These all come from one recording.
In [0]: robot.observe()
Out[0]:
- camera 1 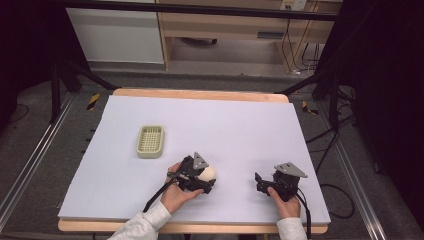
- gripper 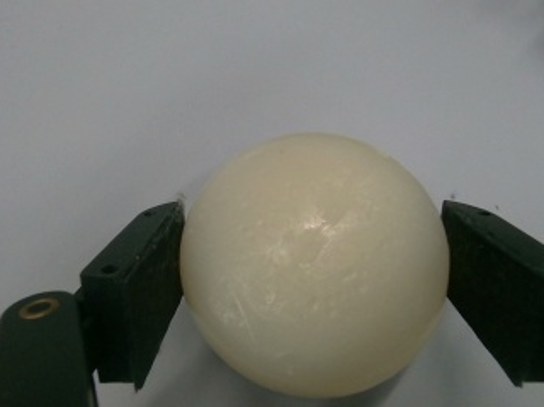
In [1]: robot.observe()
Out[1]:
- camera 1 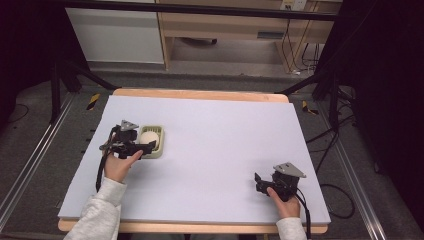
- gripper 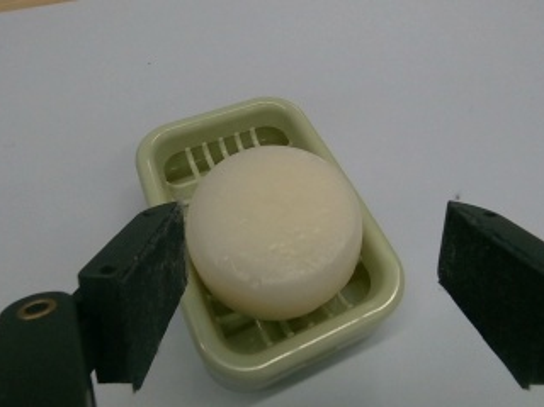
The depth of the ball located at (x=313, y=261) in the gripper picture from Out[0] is 72 mm.
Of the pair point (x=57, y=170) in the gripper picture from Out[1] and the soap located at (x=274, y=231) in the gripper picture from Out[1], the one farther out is point (x=57, y=170) in the gripper picture from Out[1].
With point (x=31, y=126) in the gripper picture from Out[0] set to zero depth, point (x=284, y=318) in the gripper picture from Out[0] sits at -76 mm.
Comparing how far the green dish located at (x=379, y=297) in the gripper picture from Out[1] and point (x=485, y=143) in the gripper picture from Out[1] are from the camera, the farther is point (x=485, y=143) in the gripper picture from Out[1].
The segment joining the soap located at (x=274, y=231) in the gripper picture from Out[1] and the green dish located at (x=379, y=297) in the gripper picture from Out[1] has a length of 48 mm.
